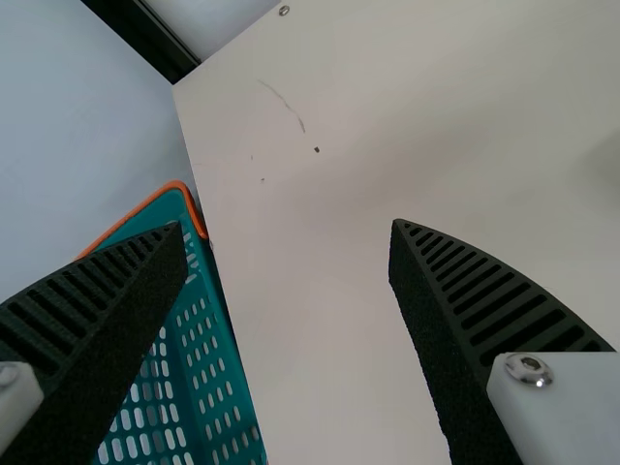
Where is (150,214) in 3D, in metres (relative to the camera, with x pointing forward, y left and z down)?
(0.495, 0.209, -0.016)

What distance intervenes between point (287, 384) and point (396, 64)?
280 mm

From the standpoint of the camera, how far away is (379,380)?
0.247 metres

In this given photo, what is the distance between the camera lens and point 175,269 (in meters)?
0.125

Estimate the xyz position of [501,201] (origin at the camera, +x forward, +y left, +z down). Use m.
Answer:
(0.253, -0.129, -0.016)

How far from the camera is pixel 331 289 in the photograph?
11.20 inches

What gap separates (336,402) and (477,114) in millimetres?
231

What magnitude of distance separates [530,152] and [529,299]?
21.0 centimetres

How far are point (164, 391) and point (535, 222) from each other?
371mm

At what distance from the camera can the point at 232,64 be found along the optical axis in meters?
0.437

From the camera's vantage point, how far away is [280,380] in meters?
0.277

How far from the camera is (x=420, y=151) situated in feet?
0.958

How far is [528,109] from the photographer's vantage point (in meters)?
0.266

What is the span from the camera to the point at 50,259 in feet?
2.331

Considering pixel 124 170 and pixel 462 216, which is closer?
pixel 462 216

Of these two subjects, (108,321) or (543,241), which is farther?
(543,241)

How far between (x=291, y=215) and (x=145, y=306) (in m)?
0.225

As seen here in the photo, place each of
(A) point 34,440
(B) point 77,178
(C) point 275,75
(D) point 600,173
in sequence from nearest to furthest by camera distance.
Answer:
(A) point 34,440
(D) point 600,173
(C) point 275,75
(B) point 77,178

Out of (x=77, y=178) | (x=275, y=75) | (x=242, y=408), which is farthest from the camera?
(x=77, y=178)

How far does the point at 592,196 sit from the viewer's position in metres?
0.230

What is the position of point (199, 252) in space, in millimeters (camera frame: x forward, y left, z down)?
(391, 115, 27)

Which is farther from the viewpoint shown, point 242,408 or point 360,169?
point 242,408
